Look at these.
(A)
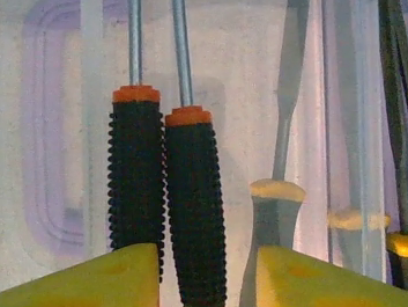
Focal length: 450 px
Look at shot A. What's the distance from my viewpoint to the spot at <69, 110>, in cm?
21.5 centimeters.
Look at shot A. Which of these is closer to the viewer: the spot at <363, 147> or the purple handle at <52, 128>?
The spot at <363, 147>.
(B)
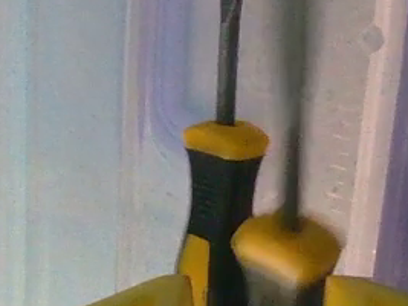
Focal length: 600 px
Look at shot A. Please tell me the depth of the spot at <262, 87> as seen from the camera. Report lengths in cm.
22.3 centimeters.
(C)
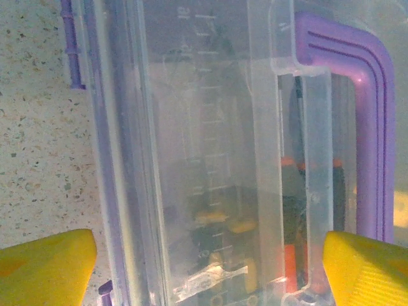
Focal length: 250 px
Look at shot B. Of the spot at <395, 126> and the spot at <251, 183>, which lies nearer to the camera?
The spot at <251, 183>.
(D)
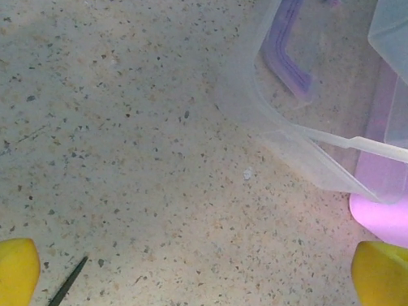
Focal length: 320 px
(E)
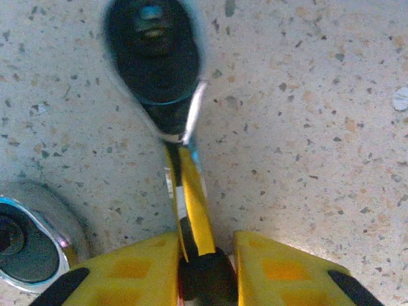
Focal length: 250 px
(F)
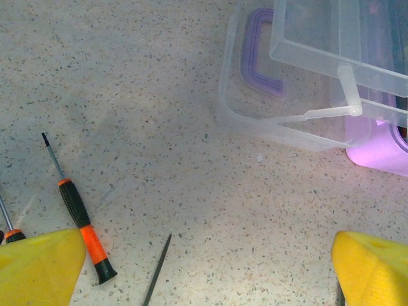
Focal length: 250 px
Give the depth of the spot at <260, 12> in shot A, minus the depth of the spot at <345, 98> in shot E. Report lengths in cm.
13.9 centimeters.
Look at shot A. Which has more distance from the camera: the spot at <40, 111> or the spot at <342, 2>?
The spot at <40, 111>.
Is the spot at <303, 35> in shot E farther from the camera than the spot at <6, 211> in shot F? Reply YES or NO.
NO.
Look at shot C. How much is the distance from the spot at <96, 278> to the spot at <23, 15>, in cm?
18.8 centimeters.
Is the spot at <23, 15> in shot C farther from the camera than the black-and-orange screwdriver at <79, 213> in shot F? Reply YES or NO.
NO.
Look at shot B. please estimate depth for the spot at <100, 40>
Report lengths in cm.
26.9 centimeters.
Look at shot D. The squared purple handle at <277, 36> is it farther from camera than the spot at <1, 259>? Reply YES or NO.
YES.
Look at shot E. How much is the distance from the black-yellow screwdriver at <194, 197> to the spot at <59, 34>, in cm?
6.6 centimeters.
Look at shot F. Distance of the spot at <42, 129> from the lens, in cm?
23.6 centimeters.
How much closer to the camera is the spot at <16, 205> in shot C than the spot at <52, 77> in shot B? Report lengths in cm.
13.4 centimeters.
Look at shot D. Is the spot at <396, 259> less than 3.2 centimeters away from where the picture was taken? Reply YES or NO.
NO.
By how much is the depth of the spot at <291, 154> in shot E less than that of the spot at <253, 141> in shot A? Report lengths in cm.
13.9 centimeters.
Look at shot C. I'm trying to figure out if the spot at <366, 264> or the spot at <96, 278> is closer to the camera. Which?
The spot at <366, 264>.
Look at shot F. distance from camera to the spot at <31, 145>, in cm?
23.0 centimeters.
